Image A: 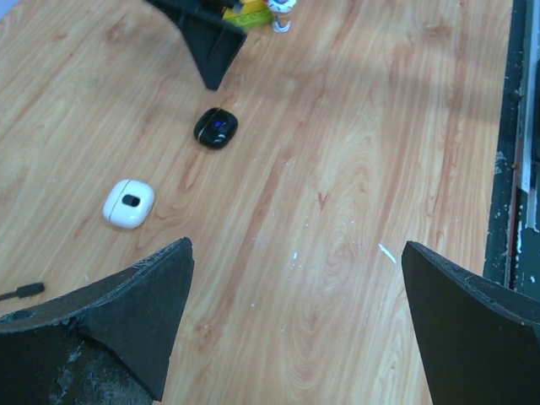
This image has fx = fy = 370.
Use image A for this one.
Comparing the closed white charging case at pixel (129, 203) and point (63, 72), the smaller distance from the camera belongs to the closed white charging case at pixel (129, 203).
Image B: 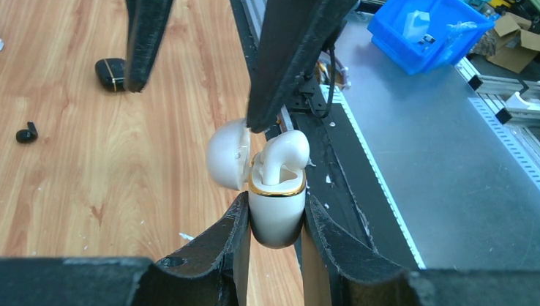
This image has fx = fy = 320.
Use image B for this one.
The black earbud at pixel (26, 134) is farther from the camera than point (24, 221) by 4.7 centimetres.
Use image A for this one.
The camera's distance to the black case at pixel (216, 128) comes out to 45.0 centimetres.
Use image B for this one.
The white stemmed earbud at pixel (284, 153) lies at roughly 11.6 centimetres from the camera.
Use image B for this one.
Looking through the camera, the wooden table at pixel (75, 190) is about 33.3 centimetres away.
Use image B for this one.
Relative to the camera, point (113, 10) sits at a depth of 54.0 centimetres.
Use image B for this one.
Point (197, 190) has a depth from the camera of 37.1 centimetres.
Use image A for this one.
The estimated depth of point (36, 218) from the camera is 42.0 centimetres.
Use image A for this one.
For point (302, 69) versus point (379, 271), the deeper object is point (302, 69).
